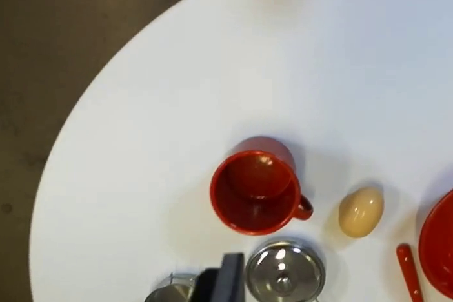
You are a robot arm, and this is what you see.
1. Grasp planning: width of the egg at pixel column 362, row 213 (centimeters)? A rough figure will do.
approx. 5 cm
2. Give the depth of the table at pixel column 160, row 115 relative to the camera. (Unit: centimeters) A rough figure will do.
approx. 54 cm
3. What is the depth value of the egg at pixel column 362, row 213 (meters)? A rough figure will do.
approx. 0.53 m
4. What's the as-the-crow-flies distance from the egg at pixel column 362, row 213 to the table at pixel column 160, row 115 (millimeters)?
approx. 253 mm
